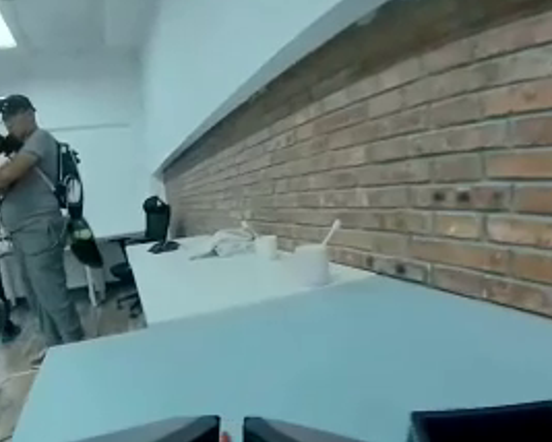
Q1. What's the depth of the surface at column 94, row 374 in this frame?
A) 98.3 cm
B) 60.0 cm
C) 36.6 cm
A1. C) 36.6 cm

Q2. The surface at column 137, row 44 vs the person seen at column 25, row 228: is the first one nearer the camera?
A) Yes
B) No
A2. B) No

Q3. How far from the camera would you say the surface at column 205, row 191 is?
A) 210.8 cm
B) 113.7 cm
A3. A) 210.8 cm

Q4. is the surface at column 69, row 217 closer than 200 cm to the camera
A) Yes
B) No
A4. A) Yes

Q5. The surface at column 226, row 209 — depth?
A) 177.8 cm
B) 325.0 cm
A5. A) 177.8 cm

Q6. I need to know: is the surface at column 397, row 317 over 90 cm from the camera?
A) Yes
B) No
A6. B) No

